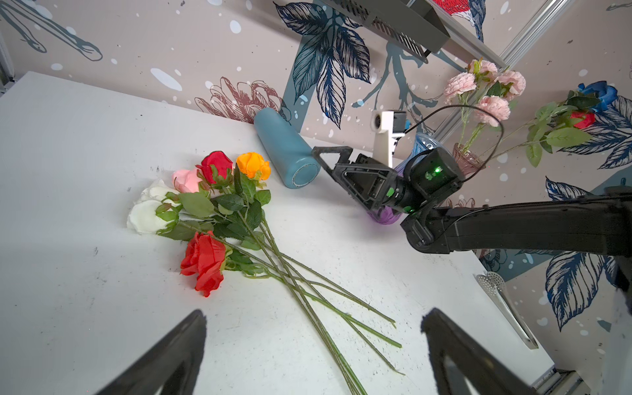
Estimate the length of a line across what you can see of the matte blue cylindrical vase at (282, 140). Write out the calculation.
Actual span ≈ 22.8 cm
Edges: (263, 108), (308, 183)
Span in the image = √((308 − 263)² + (183 − 108)²) = 87 px
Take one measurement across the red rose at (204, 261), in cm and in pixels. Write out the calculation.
Actual span ≈ 6.6 cm
Edges: (188, 244), (221, 280)
Span in the image = √((221 − 188)² + (280 − 244)²) = 49 px
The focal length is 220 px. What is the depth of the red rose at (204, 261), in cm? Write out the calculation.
Distance = focal length × actual span ÷ span in the image = 220 × 6.6 ÷ 49 = 29.6 cm
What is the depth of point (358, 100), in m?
0.722
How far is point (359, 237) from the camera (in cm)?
53.2
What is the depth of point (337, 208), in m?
0.568
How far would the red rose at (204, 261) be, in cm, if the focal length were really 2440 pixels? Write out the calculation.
Distance = focal length × actual span ÷ span in the image = 2440 × 6.6 ÷ 49 = 328.7 cm
